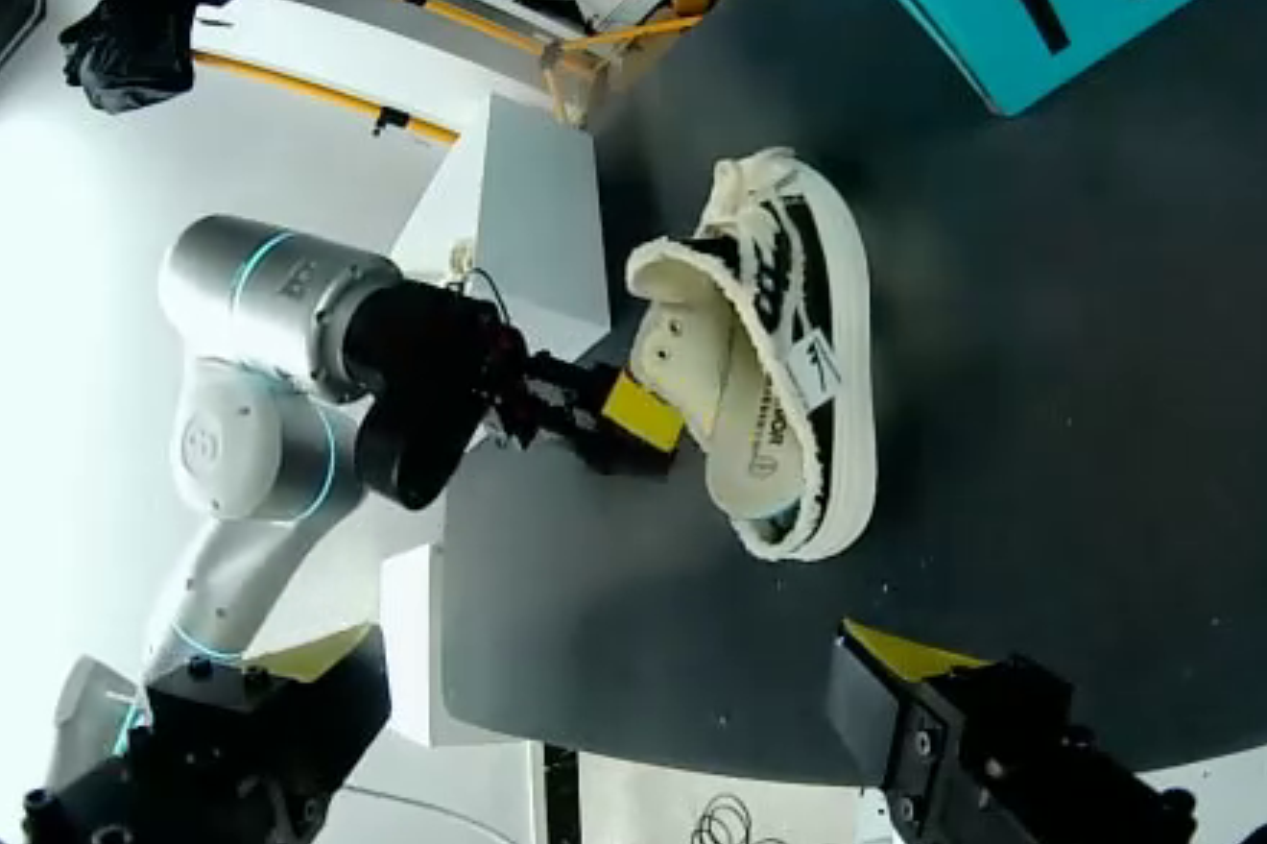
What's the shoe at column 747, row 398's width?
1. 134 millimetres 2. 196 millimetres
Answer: 1. 134 millimetres
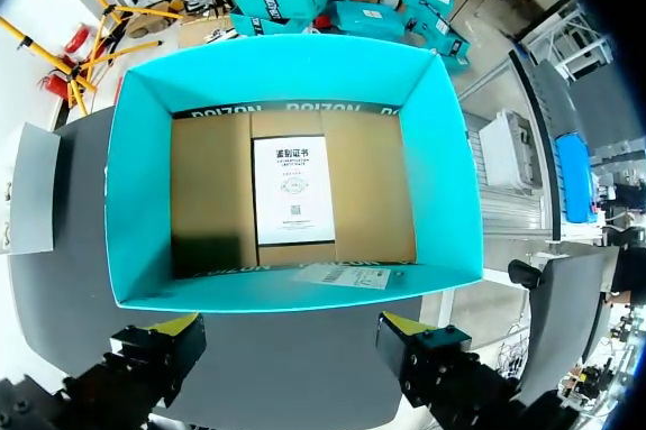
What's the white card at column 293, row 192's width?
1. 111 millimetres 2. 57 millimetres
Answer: 1. 111 millimetres
